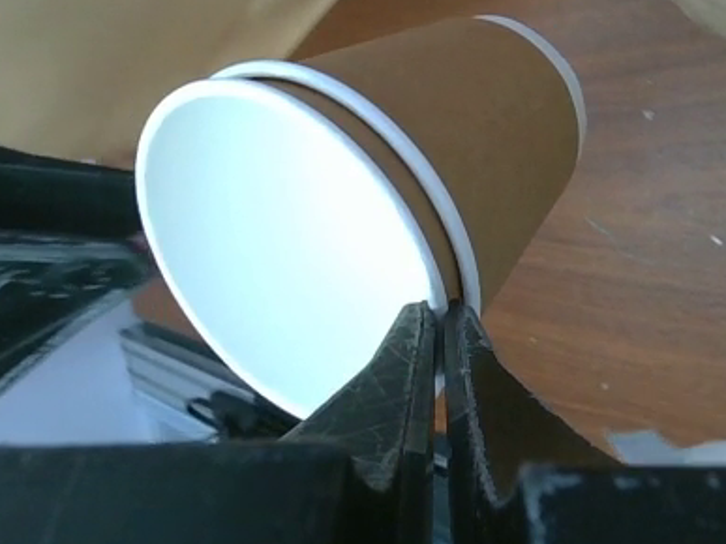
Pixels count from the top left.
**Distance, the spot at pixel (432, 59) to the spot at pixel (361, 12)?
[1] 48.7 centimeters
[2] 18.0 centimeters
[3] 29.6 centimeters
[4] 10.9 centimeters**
[3]

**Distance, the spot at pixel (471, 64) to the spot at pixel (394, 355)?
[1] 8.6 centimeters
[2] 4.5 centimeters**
[1]

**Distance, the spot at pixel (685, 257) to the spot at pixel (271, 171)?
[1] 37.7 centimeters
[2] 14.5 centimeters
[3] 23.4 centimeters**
[3]

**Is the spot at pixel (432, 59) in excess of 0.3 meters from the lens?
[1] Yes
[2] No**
[2]

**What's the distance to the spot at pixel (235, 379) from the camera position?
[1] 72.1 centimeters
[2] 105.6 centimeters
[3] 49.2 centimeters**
[1]

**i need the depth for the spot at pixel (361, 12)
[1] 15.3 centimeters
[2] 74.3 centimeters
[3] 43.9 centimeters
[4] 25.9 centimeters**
[3]

